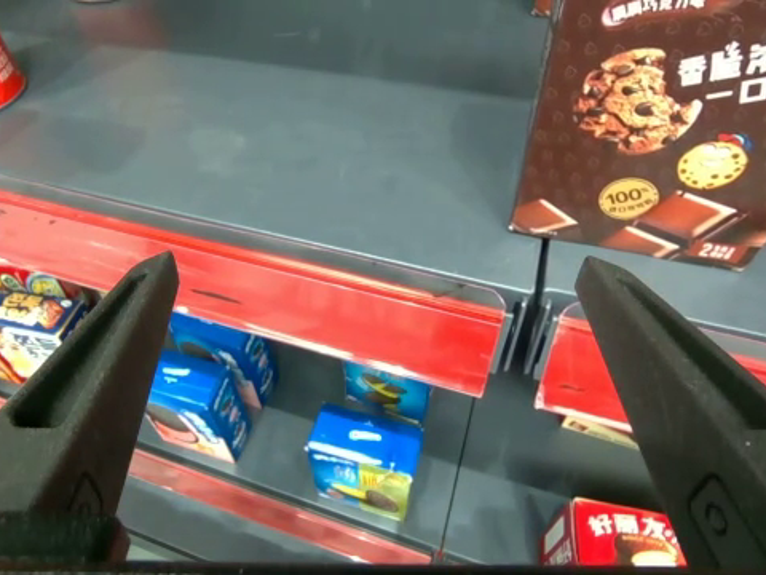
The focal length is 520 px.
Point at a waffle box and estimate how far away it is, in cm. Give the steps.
Pixel: (363, 446)
Endpoints: (307, 448), (414, 474)
Size in the image = sqrt((414 - 307)^2 + (474 - 448)^2) = 110 px
Physical size ≈ 9.5 cm
Depth = focal length * physical size / size in the image = 520 * 9.5 / 110 = 44.9 cm
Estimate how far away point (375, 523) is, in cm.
52.0
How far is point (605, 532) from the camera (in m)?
0.406
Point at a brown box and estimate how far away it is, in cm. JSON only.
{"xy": [694, 114], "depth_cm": 15.9}
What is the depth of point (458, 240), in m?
0.216
